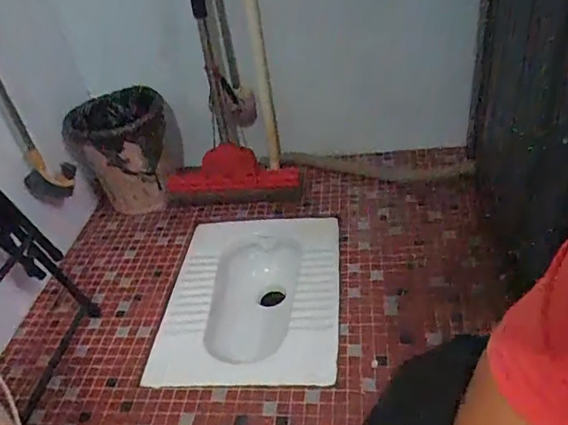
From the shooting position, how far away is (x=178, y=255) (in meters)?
1.185

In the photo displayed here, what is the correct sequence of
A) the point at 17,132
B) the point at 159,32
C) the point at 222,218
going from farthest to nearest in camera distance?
1. the point at 222,218
2. the point at 159,32
3. the point at 17,132

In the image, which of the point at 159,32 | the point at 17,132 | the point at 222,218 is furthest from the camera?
the point at 222,218

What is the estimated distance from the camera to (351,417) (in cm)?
84.3

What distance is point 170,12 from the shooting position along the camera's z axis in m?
1.063

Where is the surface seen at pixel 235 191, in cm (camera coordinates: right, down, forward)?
(-13.2, -5.8, 137.4)

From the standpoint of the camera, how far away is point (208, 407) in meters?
0.889

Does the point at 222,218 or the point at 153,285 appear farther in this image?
the point at 222,218

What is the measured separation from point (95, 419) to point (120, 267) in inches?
14.58

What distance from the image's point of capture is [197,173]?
4.453 ft

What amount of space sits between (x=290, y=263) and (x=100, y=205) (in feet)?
1.697

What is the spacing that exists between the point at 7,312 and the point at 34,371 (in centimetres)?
19.5

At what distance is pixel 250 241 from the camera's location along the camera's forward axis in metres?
1.249

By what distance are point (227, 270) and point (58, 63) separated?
0.603m

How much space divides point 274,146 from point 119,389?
0.662 metres

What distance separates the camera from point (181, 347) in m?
1.019

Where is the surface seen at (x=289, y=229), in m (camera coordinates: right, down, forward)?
(0.014, 0.043, 1.247)

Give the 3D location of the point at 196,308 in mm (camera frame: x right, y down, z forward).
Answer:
(-189, 208, 1091)

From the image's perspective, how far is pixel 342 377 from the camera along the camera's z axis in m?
0.918

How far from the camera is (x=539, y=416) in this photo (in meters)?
0.259

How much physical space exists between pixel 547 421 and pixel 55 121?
1.151 m

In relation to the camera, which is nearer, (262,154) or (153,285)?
(153,285)

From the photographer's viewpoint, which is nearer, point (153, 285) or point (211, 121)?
point (153, 285)
